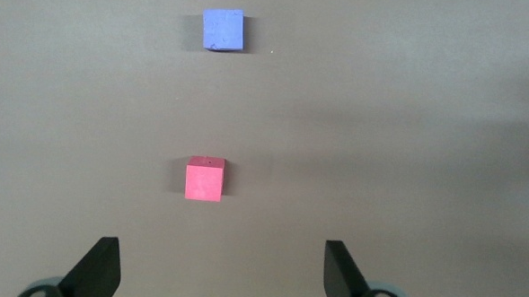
Relative to the small matte red-pink foam cube at [204, 170], the gripper is on the right.
Along the image's vertical axis, the small matte red-pink foam cube at [204, 170] is displaced from the small matte purple-blue foam cube at [222, 23] in this direction: down.
The gripper lines up with the small matte purple-blue foam cube at [222, 23] by moving to the left.
